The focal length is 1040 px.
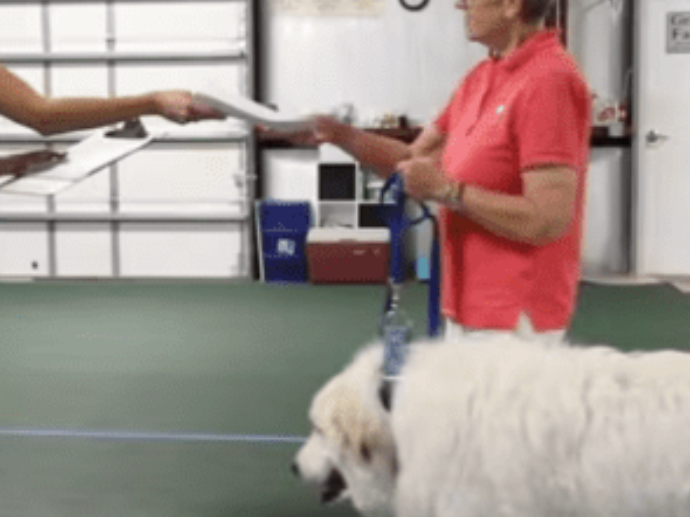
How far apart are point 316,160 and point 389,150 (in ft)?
26.6

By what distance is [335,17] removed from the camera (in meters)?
10.7

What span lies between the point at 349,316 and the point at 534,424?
6.41 meters

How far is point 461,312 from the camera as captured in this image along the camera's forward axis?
9.00 feet

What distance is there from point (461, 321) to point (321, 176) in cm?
788

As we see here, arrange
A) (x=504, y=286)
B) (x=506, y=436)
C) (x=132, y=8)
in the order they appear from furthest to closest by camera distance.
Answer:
1. (x=132, y=8)
2. (x=504, y=286)
3. (x=506, y=436)

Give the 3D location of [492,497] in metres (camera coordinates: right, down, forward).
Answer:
(0.29, 0.47, 2.15)

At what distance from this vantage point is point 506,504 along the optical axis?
7.05ft

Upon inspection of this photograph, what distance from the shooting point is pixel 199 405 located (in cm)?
587

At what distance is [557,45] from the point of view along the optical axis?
2.59 meters

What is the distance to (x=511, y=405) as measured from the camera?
2166 millimetres

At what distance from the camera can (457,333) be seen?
9.13ft

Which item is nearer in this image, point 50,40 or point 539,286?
point 539,286

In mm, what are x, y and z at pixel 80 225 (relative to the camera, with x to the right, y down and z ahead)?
(-2815, -345, 10872)

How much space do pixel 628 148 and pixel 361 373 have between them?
9.01 meters

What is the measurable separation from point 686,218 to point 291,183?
397 cm

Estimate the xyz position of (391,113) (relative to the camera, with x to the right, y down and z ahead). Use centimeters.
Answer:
(47, -149, 1076)

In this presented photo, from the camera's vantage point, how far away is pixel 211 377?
653 centimetres

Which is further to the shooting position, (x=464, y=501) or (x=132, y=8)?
(x=132, y=8)

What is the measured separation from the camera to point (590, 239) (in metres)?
11.0

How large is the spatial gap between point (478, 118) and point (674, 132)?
28.0ft

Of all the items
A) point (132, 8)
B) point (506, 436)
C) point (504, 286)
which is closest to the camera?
point (506, 436)

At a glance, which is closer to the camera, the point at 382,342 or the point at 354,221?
the point at 382,342
